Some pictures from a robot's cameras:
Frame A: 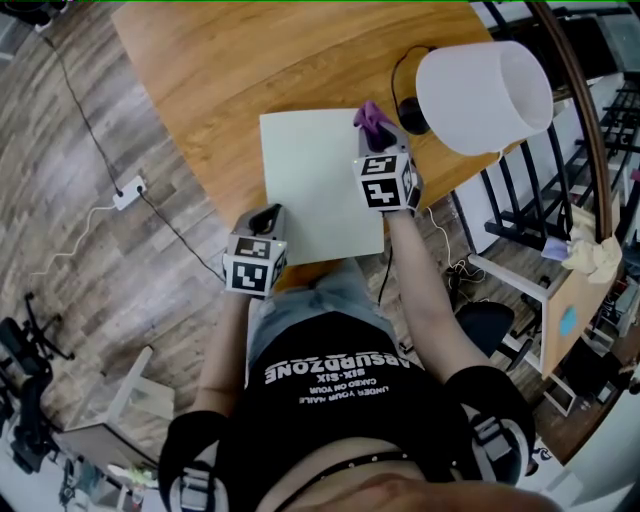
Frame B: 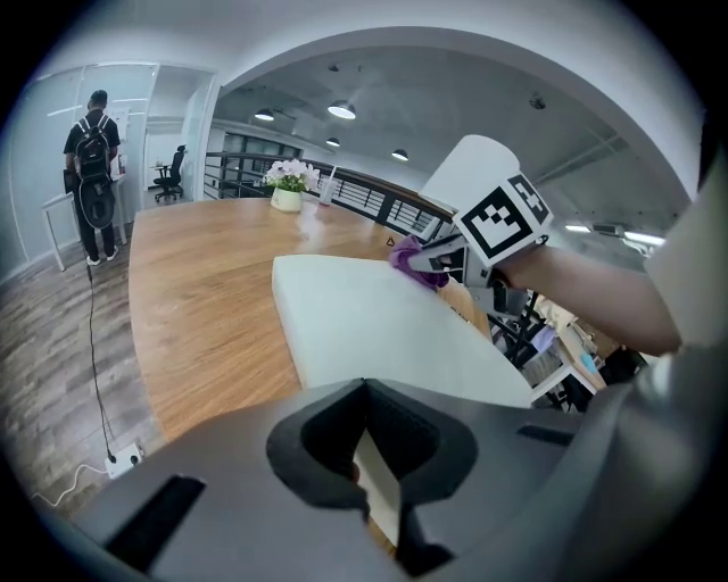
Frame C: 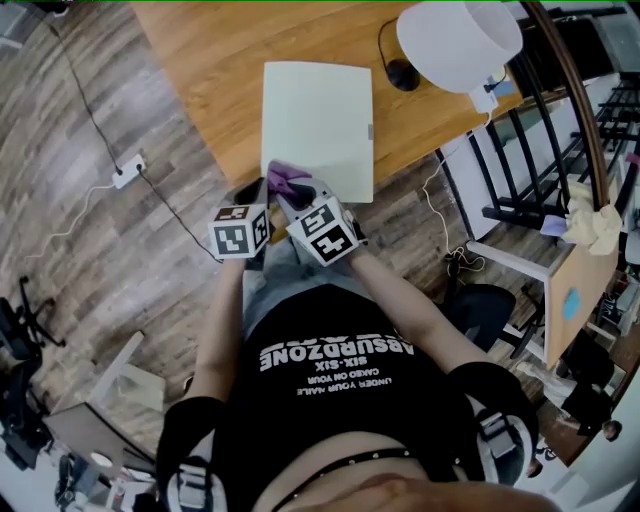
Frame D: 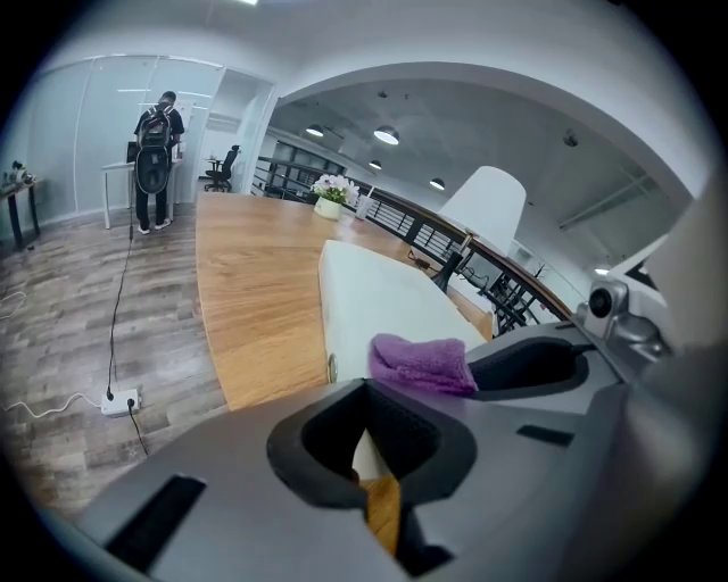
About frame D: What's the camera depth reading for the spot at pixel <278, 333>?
17.1 centimeters
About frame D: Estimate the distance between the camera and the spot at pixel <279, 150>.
397.4 centimeters
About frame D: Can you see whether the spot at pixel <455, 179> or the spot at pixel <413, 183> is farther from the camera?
the spot at pixel <413, 183>
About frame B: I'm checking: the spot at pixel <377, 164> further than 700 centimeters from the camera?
no
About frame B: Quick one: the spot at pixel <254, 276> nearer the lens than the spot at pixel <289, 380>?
no
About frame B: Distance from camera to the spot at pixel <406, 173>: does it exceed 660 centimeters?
no
